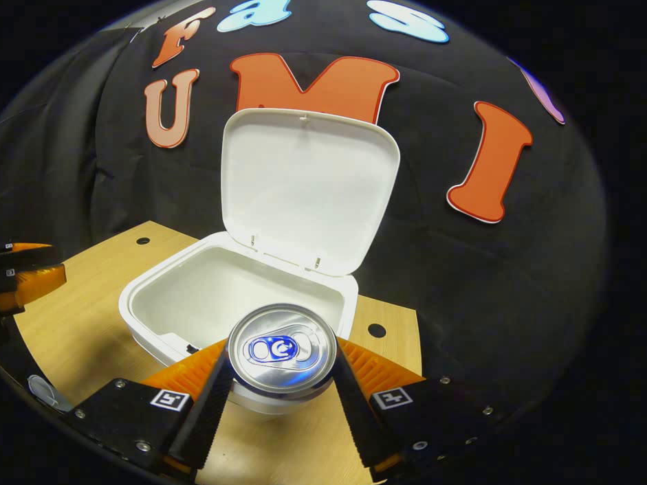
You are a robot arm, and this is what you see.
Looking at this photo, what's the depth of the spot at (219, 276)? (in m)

about 0.283 meters

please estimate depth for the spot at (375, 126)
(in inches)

about 6.4 inches

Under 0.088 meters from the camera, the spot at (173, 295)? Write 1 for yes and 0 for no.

0

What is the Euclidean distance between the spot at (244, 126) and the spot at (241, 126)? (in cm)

about 0.4 centimeters

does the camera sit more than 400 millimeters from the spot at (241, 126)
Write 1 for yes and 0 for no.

0

